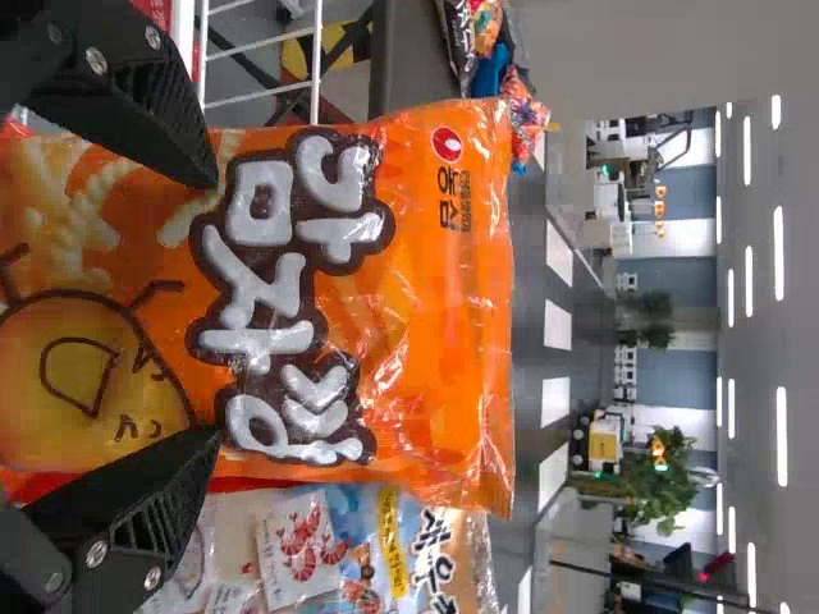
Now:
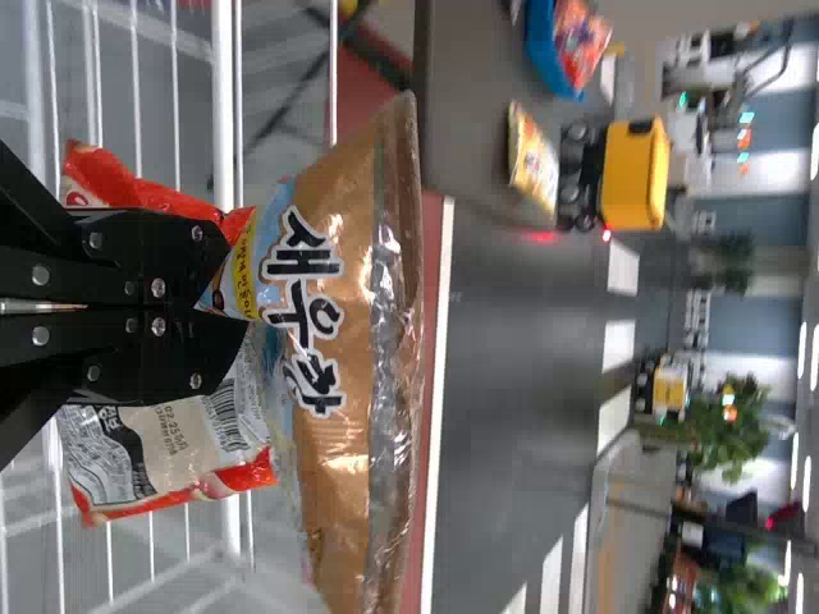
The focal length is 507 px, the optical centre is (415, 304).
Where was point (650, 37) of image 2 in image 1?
[582, 118]
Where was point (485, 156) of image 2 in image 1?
hidden
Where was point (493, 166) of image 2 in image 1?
hidden
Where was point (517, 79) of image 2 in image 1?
hidden
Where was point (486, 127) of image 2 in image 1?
hidden
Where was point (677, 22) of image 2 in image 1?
[605, 106]
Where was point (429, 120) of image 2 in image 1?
hidden
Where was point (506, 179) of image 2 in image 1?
hidden
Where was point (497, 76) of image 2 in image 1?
hidden
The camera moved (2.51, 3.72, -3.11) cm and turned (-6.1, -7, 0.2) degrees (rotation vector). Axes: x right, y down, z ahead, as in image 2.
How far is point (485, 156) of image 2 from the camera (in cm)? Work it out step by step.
In image 1: hidden, so can't triangulate
Depth: about 105.2 cm
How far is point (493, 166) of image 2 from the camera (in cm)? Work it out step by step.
In image 1: hidden, so can't triangulate
Depth: about 108.3 cm
